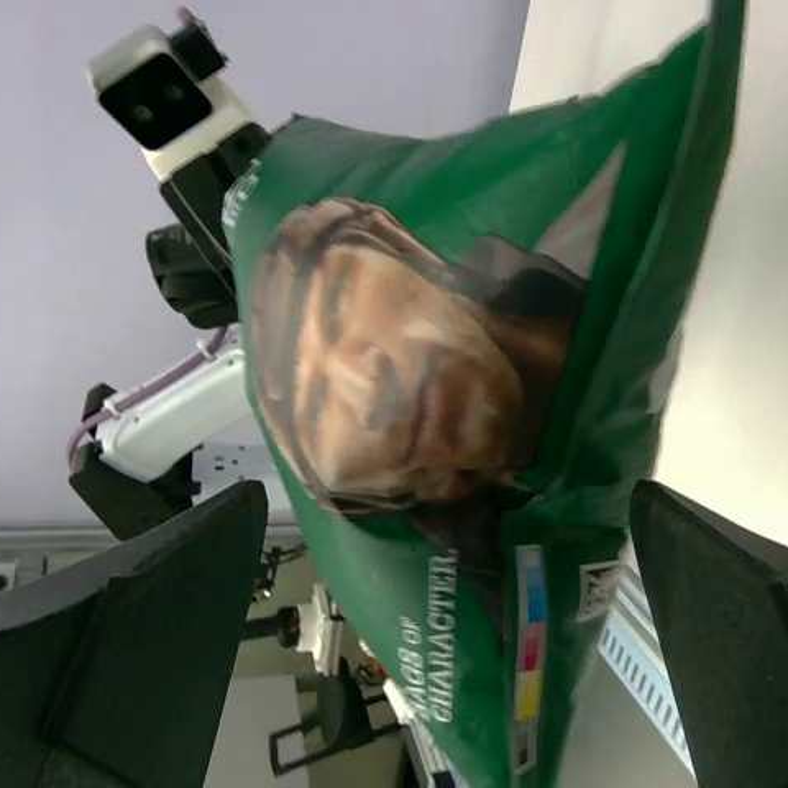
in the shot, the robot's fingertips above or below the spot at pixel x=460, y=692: above
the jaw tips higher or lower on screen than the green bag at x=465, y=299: lower
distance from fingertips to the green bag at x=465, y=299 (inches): 2
